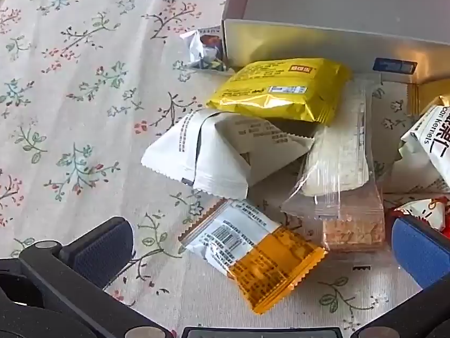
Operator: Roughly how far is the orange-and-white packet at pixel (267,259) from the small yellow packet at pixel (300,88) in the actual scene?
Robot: 4 in.
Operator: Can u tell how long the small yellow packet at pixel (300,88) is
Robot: 3 in.
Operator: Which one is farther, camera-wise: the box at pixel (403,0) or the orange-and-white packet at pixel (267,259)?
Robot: The box.
